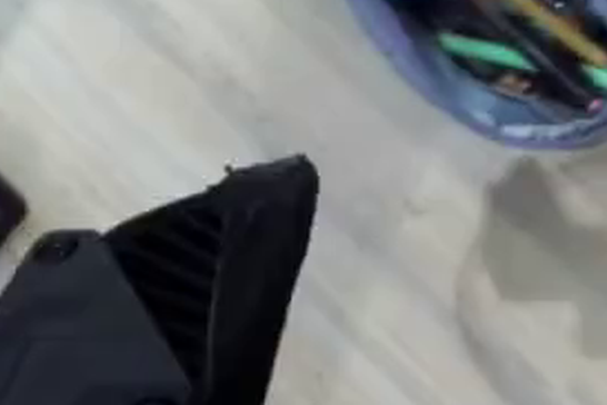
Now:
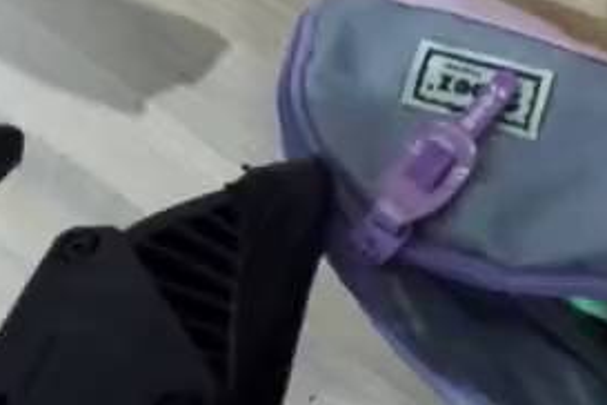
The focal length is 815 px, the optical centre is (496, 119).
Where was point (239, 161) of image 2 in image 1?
out of view
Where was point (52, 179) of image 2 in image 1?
out of view
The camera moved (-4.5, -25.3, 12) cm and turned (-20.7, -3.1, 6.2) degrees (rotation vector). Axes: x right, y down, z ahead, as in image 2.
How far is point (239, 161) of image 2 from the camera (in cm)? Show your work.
Same point in image 1: out of view, so can't triangulate
Depth by eye ≈ 31.6 cm
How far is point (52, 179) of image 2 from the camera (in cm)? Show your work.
Same point in image 1: out of view, so can't triangulate
Depth by eye ≈ 33.5 cm
